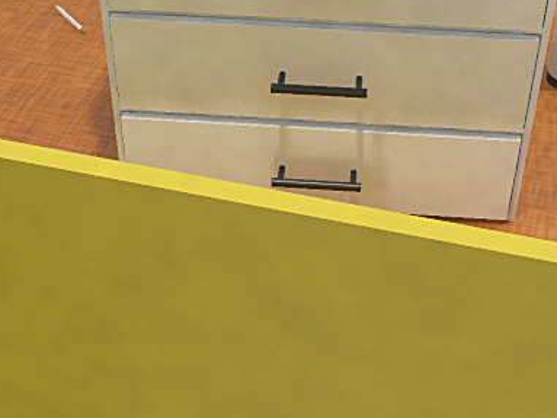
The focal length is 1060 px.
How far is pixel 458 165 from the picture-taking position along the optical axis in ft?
4.144

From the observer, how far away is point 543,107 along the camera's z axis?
1.522 meters

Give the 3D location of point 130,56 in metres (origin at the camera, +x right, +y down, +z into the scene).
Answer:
(-0.168, -0.173, 1.213)

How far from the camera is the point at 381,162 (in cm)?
127.1

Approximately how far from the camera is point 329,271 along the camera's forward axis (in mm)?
736

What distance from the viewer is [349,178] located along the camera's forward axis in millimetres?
1291

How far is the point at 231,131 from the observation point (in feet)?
4.150

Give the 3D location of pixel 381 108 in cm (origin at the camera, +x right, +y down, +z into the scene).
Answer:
(11.9, -11.5, 122.4)

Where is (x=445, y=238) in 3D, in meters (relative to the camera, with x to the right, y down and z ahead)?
(0.110, 0.019, 0.692)

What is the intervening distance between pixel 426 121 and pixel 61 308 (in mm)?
547

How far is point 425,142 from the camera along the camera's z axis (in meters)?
1.247

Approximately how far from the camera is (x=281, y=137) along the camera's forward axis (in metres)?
1.263

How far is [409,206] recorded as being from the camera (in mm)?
1309
